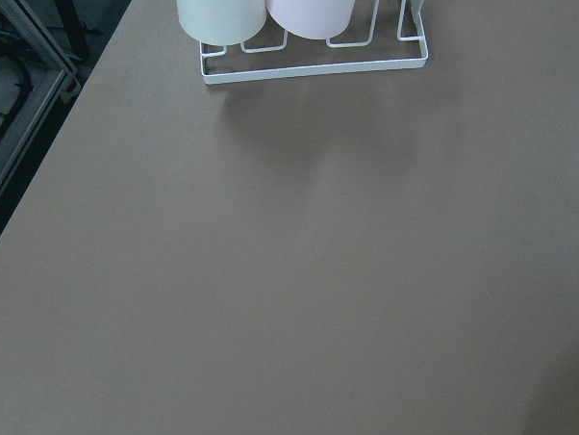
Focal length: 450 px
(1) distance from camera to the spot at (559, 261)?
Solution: about 40.0 cm
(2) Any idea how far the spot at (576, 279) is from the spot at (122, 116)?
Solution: about 45.1 cm
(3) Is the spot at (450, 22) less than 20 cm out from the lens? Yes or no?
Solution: no
